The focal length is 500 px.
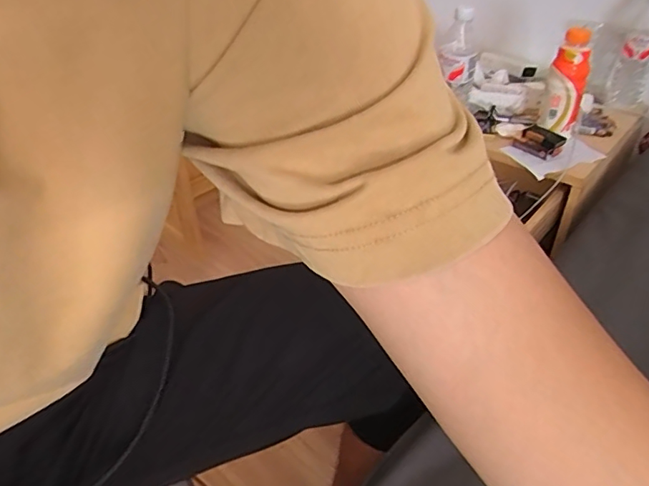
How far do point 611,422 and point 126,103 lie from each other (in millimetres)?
189

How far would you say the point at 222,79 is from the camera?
15.5 centimetres

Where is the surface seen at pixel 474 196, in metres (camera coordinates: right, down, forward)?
(0.050, -0.015, 0.167)

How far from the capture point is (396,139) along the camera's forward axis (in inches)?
6.32

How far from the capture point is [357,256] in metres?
0.169

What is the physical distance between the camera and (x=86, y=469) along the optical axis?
40.3cm

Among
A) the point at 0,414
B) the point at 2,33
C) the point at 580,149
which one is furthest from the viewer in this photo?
the point at 580,149

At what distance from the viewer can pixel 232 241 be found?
0.494 m

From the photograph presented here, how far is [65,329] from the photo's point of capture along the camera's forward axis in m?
0.216

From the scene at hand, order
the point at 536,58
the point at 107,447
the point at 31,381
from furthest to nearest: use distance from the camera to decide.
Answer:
1. the point at 536,58
2. the point at 107,447
3. the point at 31,381

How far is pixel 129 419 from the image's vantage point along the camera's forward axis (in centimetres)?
42.6

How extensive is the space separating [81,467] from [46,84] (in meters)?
0.350

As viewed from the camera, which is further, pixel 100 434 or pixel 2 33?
pixel 100 434

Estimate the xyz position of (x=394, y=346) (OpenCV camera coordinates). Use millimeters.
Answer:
(26, 38, 184)

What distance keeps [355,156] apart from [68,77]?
0.290ft

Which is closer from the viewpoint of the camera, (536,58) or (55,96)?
(55,96)

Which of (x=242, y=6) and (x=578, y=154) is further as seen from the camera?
(x=578, y=154)

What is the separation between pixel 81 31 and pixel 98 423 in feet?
1.183

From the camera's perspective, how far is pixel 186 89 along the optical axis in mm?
158

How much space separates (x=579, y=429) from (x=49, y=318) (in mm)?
200

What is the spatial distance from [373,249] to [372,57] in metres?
0.060

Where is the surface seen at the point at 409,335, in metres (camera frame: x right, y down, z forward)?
(0.029, 0.032, 0.173)

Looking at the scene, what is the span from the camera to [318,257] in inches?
7.13
